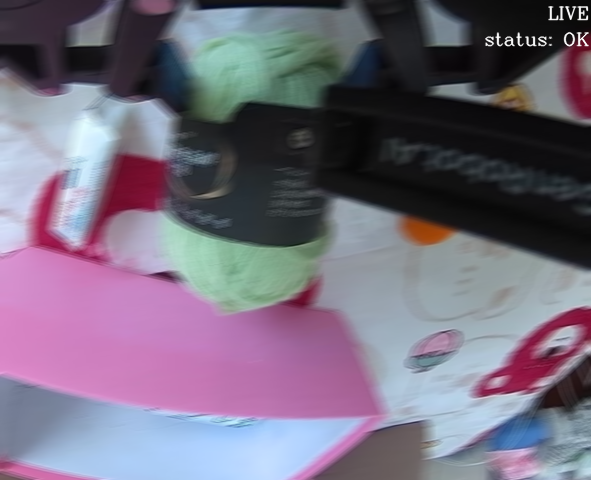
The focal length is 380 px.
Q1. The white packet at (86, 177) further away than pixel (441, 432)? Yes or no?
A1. No

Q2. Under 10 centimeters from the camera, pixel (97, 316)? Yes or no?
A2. No

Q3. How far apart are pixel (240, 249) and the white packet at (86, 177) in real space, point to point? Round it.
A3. 10 centimeters

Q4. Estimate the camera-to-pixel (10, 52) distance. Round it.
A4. 6 centimeters

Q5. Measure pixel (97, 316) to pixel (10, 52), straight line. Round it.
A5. 19 centimeters

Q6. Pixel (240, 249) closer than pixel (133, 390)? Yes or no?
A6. Yes

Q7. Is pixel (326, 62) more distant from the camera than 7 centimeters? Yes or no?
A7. Yes

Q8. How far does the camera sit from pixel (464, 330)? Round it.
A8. 42 centimeters

